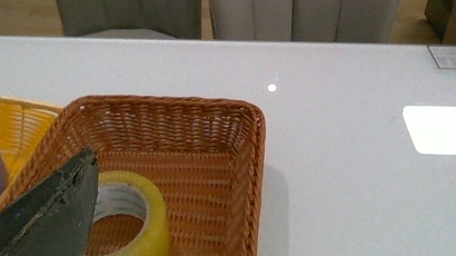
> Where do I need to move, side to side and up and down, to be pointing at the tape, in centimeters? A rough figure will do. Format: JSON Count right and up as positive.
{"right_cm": -14, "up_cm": -31}
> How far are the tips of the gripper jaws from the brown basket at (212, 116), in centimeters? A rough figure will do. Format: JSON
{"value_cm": 45}
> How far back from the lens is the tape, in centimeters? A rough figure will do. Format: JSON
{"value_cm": 46}
